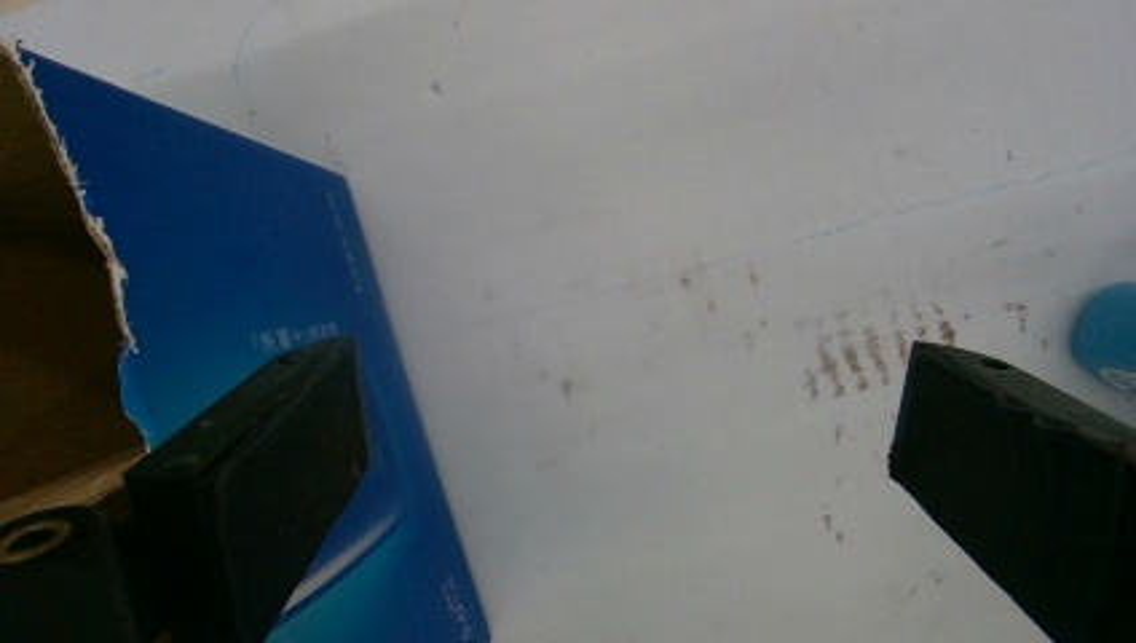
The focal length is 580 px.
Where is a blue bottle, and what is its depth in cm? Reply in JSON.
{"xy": [1105, 325], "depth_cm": 25.0}
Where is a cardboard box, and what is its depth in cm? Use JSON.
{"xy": [186, 261], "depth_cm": 15.4}
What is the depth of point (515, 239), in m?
0.279
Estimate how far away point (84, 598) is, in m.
0.050
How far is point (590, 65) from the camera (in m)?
0.269
